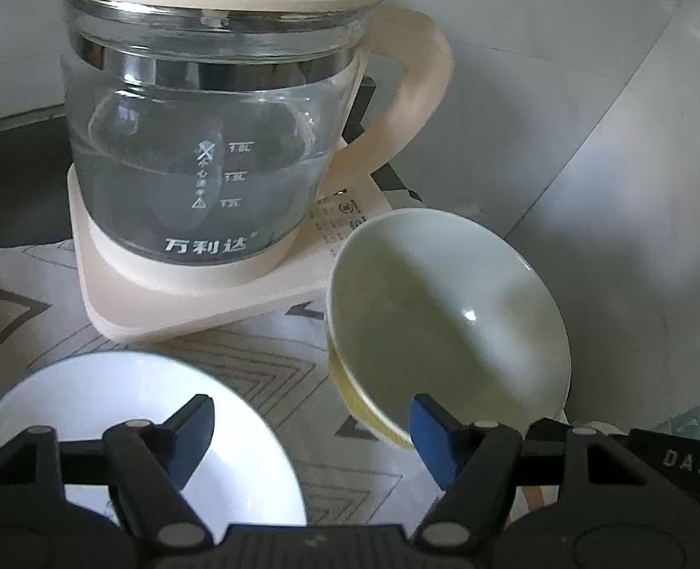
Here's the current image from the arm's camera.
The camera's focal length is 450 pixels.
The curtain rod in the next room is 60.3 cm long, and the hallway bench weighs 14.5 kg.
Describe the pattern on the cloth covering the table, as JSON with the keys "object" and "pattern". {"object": "cloth", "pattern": "geometric, with nested angular lines and dark triangular shapes"}
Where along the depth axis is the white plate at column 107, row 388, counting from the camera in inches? 7.7 in
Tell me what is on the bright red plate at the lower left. The plate at the lower left is white, not bright red.
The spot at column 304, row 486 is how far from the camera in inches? 8.7 in
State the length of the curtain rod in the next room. The curtain rod in the next room is 60.3 cm long.
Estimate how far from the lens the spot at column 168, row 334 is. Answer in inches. 9.1 in
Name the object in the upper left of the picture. It is a clear glass electric kettle with a pale beige handle and base.
